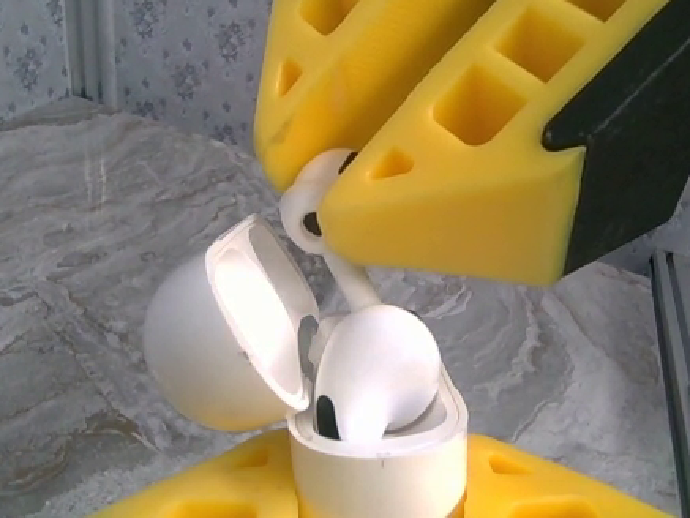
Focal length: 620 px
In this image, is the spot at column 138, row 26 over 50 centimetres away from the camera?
Yes
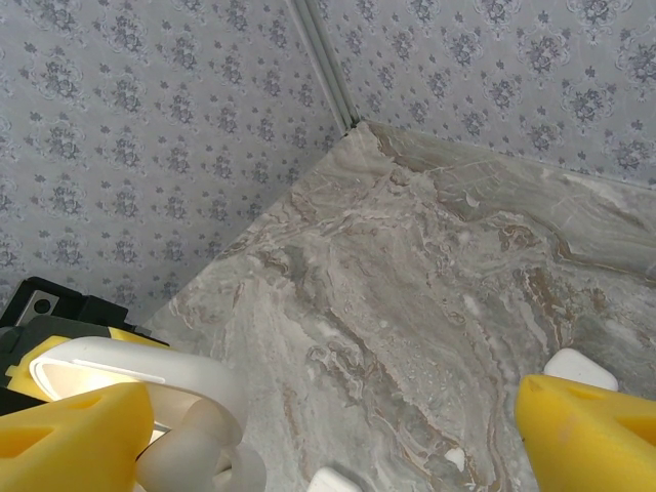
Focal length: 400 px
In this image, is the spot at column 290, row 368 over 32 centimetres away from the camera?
Yes
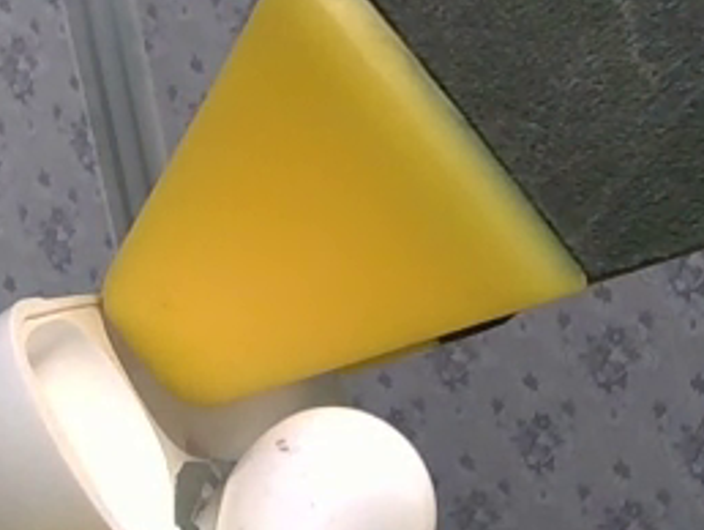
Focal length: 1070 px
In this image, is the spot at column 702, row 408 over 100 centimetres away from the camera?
No
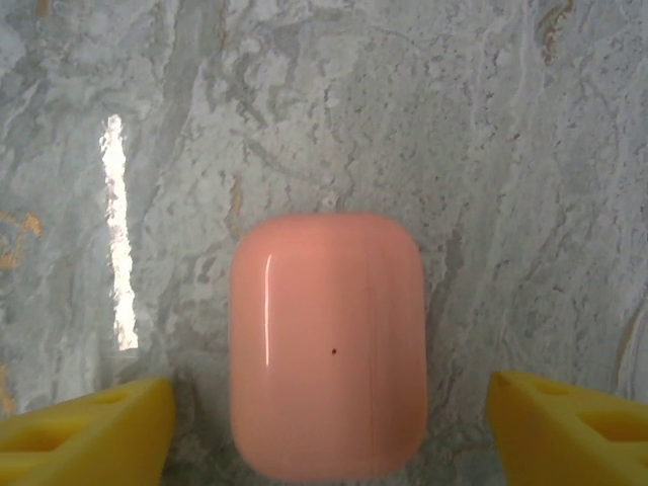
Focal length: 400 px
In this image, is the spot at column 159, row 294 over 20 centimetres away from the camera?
No
